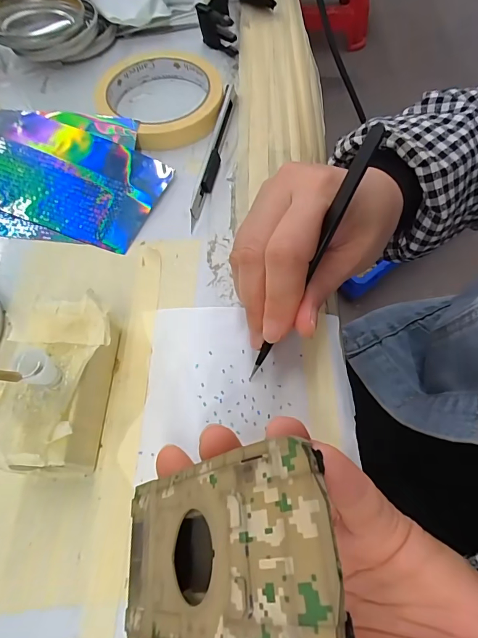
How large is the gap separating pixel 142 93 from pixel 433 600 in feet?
1.23

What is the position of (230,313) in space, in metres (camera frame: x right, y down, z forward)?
(-0.004, -0.003, 0.227)

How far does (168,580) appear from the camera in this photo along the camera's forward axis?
12.3cm

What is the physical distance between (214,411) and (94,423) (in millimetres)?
58

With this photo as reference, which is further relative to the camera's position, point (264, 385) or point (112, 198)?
point (112, 198)

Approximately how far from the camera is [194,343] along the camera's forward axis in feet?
0.72

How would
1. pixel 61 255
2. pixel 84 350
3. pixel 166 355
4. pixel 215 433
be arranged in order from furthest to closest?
pixel 61 255 → pixel 166 355 → pixel 84 350 → pixel 215 433

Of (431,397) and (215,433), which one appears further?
(431,397)

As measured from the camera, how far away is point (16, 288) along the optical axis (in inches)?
9.76

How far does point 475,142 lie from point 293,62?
0.600 ft

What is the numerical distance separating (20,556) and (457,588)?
0.18 m

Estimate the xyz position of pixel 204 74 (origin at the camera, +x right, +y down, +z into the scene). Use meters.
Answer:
(-0.027, -0.195, 0.306)

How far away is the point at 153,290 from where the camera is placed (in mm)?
238

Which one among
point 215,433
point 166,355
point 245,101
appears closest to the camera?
point 215,433

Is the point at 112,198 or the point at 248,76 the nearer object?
the point at 112,198

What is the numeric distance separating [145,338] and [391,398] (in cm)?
23.3

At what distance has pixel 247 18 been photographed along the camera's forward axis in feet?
1.16

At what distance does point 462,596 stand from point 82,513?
16.4cm

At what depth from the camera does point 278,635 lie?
0.273ft

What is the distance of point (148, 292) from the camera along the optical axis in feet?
0.78

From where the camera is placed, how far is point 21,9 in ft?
1.13

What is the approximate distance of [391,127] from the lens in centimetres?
23.3

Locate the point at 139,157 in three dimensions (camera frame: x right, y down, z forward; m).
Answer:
(-0.069, -0.113, 0.274)
